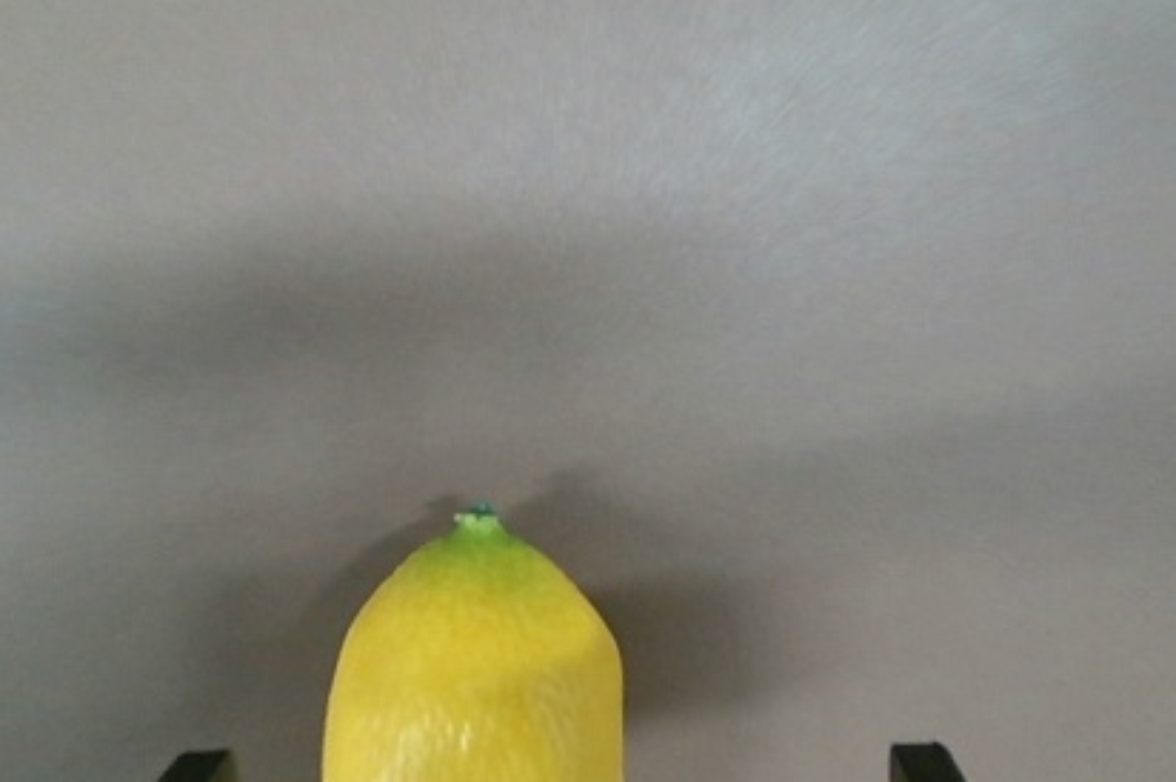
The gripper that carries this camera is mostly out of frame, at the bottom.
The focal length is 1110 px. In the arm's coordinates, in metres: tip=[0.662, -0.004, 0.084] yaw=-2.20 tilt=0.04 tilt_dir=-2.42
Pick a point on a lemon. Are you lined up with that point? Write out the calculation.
Lemon: at (472, 732)
Going straight down, the gripper lands at: (572, 640)
Offset right in the image ≈ -0.017 m
Offset up in the image ≈ -0.011 m
Image right, in the arm's axes = (cos(yaw), sin(yaw)) = (cos(-2.20), sin(-2.20)) = (-0.589, -0.808)
Image up, in the arm's axes = (-sin(yaw), cos(yaw)) = (0.808, -0.589)
Move = offset right * image right + offset up * image up = -0.017 * (-0.589, -0.808) + (-0.011) * (0.808, -0.589) = (0.001, 0.020) m
Goal = tip + move = (0.662, -0.004) + (0.001, 0.020) = (0.663, 0.016) m
Distance to move = sqrt(0.001^2 + 0.020^2) = 0.02002 m
Lined up (within 0.02 m)? 0.02002 >= 0.02, so no
